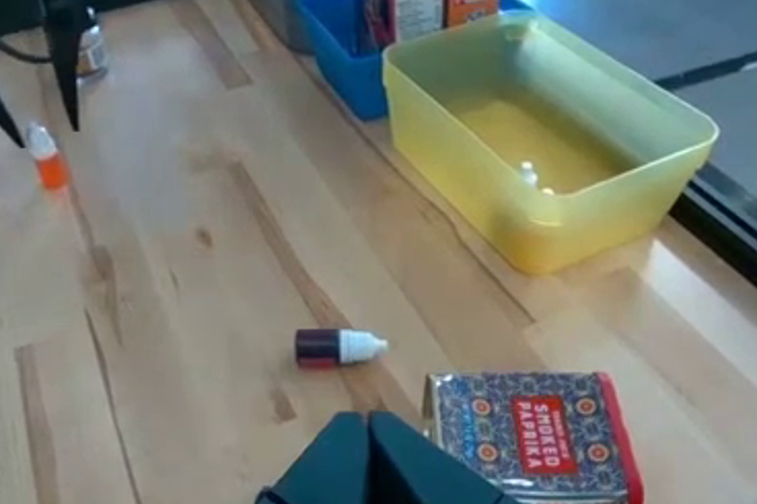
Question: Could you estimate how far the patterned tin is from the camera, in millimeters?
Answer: 276 millimetres

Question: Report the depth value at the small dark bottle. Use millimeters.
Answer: 352 millimetres

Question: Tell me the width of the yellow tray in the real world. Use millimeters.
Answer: 208 millimetres

